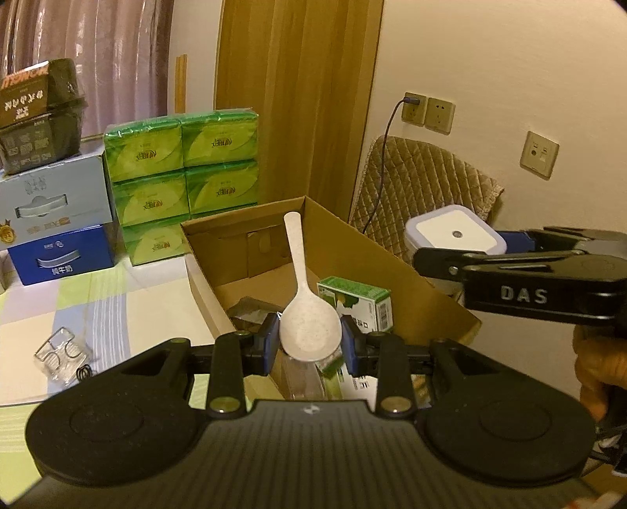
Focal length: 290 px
farther from viewpoint the spot at pixel (452, 191) vs the spot at pixel (109, 294) - The spot at pixel (452, 191).
the spot at pixel (504, 42) depth - 439 mm.
viewer distance to the spot at pixel (279, 416) - 57 mm.
